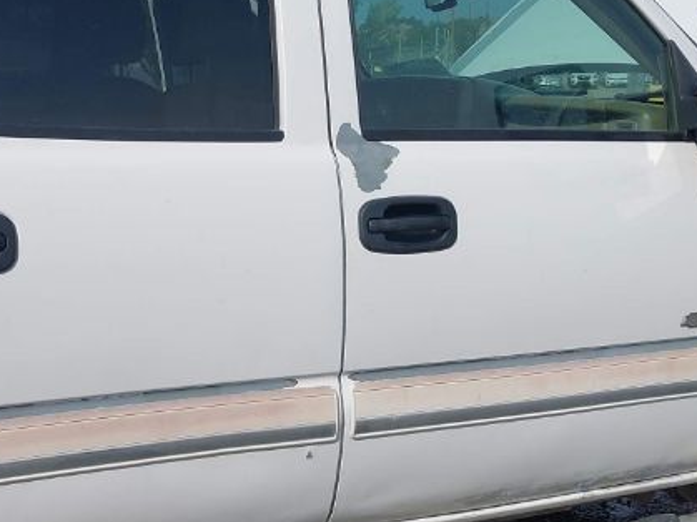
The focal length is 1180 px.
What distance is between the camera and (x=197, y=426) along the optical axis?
2.46 metres

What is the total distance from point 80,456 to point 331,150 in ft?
2.81

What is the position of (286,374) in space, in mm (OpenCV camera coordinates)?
(-134, 245, 2546)

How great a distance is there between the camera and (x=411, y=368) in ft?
8.86

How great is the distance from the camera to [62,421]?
7.60 feet

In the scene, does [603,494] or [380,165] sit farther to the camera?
[603,494]

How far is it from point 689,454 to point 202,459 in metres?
1.43

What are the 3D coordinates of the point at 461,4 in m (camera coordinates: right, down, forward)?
(0.31, -0.70, 3.25)

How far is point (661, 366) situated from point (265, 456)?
1111 mm

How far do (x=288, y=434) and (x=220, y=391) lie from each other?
0.19 metres

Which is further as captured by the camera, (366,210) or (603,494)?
(603,494)

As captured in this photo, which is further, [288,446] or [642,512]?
[642,512]

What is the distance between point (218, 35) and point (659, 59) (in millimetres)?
1239

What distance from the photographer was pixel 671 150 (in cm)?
308

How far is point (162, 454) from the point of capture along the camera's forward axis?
7.97 feet

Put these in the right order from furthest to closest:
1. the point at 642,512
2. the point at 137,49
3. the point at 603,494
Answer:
the point at 642,512 → the point at 603,494 → the point at 137,49

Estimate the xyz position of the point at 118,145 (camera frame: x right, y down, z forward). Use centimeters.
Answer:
(-47, -24, 239)

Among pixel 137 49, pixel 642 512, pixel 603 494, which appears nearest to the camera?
pixel 137 49

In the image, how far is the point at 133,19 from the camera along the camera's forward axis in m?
2.54

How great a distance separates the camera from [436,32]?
3.20 meters

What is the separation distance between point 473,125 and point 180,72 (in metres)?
0.75

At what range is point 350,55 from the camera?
270 centimetres

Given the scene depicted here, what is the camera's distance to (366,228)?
2.60 meters
